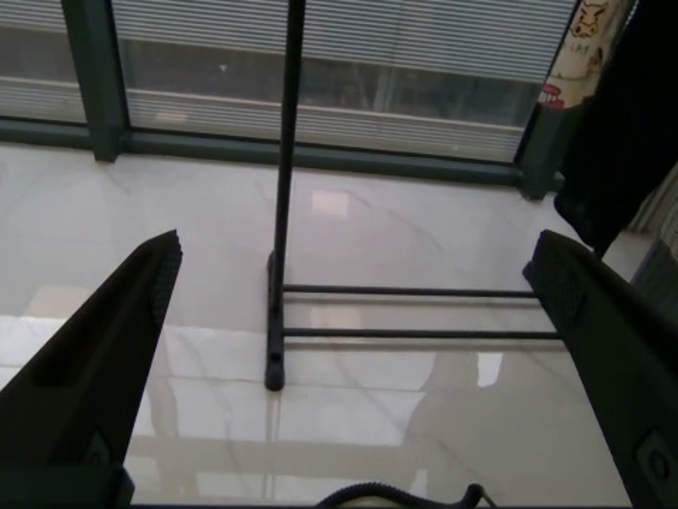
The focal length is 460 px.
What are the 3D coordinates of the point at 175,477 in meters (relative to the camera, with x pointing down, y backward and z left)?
(0.372, -0.756, 0.274)

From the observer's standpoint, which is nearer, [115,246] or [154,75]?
[115,246]

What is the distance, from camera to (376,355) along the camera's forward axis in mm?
1030

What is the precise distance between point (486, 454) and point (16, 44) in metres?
1.699

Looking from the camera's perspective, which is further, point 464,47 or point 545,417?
point 464,47

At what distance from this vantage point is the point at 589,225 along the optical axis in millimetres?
808

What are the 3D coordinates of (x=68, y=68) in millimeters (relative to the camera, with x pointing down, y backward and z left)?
(-589, -1413, 857)

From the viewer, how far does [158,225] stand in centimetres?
126.9

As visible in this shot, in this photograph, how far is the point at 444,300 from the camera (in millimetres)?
1198

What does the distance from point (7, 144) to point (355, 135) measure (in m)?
1.170

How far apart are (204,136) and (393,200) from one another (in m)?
0.688

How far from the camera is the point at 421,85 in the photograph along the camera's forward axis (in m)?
1.530

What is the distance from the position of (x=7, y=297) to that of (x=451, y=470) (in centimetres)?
100.4

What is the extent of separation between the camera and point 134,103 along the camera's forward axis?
4.975ft

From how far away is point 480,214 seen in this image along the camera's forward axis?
1.538m

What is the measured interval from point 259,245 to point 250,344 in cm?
35.4

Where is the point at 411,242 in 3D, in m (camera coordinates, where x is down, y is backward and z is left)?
(-0.035, -1.371, -0.209)

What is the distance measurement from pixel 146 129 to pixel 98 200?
36.2 cm

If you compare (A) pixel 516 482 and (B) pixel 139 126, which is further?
(B) pixel 139 126

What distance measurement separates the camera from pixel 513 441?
2.988 feet

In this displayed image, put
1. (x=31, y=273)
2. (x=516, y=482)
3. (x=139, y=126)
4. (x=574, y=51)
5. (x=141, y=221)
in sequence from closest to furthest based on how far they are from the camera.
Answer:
1. (x=574, y=51)
2. (x=516, y=482)
3. (x=31, y=273)
4. (x=141, y=221)
5. (x=139, y=126)

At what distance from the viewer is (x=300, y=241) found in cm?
131.1

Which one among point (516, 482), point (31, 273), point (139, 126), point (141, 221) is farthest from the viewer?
point (139, 126)
